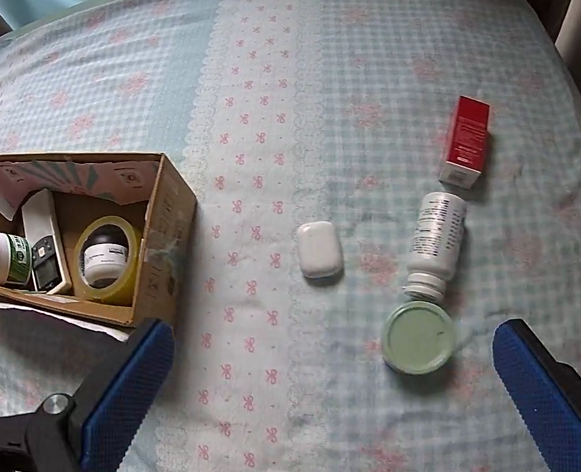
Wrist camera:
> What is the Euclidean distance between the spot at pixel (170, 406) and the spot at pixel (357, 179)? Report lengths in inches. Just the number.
13.0
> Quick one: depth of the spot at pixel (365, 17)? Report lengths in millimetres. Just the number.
526
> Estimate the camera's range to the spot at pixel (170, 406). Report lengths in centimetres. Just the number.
36.4
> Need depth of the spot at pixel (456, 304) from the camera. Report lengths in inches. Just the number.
14.4
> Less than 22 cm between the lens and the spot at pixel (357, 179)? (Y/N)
N
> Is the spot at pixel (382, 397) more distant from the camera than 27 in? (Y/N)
N
